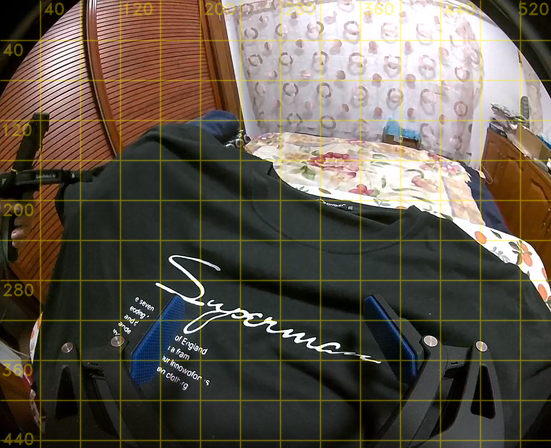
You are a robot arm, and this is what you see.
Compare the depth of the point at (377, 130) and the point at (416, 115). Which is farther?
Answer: the point at (377, 130)
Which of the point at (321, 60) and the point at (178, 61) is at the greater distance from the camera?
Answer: the point at (321, 60)
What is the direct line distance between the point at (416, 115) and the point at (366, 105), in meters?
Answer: ~0.43 metres
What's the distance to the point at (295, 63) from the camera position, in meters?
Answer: ~1.40 metres
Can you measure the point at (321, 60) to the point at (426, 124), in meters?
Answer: ~0.99 metres
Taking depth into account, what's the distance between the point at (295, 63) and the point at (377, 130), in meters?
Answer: ~0.90 metres
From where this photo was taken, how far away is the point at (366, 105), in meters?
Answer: ~1.40 metres
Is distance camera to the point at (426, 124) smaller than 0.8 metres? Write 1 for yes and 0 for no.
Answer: 0
